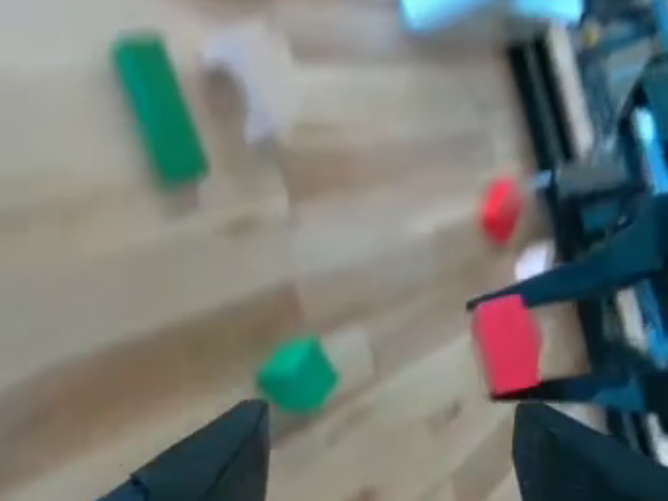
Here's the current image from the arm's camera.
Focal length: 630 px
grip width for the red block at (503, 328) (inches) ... 0.9
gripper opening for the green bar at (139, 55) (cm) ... 2.6
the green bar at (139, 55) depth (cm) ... 32.0
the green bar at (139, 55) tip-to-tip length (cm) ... 7.7
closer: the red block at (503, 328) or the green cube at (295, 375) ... red block
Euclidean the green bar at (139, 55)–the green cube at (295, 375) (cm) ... 18.4
